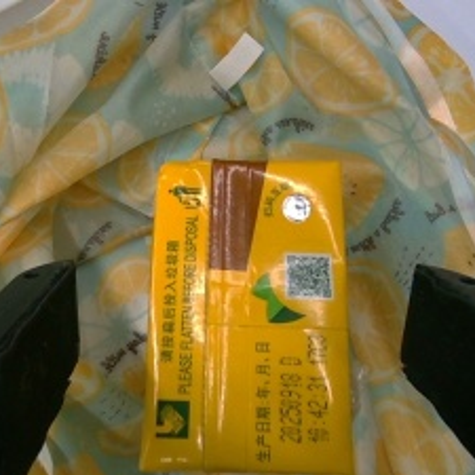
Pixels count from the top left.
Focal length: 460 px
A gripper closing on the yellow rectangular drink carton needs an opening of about 38 mm.
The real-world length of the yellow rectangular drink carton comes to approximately 62 mm.
